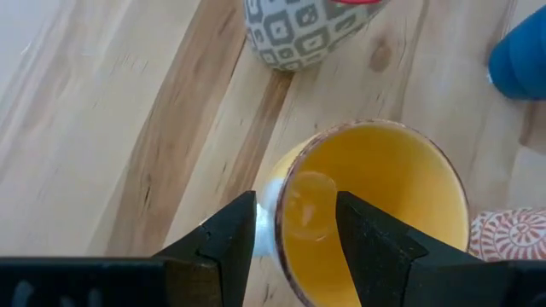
<question>How far is it from the fingertips to the grey-and-white patterned mug?</question>
<answer>3.6 inches</answer>
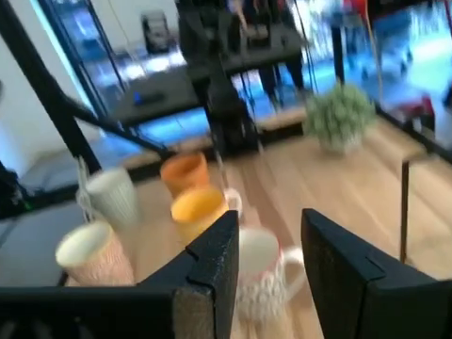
<question>How far is it from the fingertips to the handle @ [291, 257]?</question>
<answer>10.3 inches</answer>
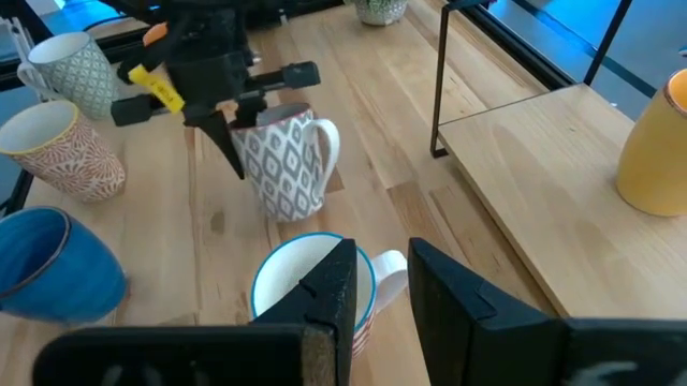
<question>How far is it from the fingertips to the yellow-lined mug @ [652, 166]?</question>
<answer>11.2 inches</answer>
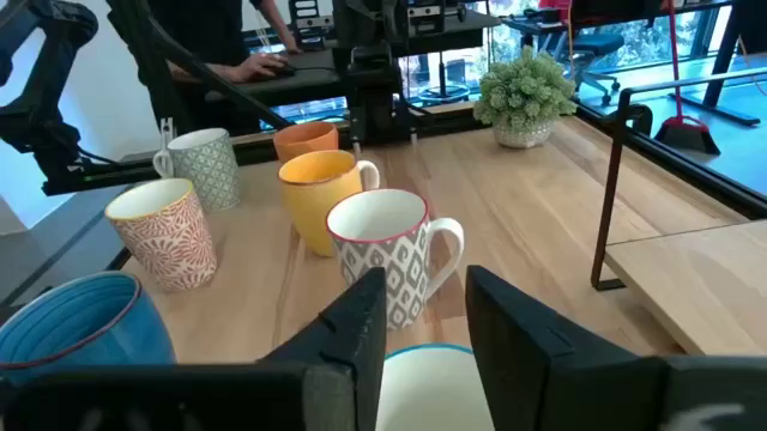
<question>How far is it from the fingertips to the pale handle @ [448, 225]?</question>
<answer>8.0 inches</answer>
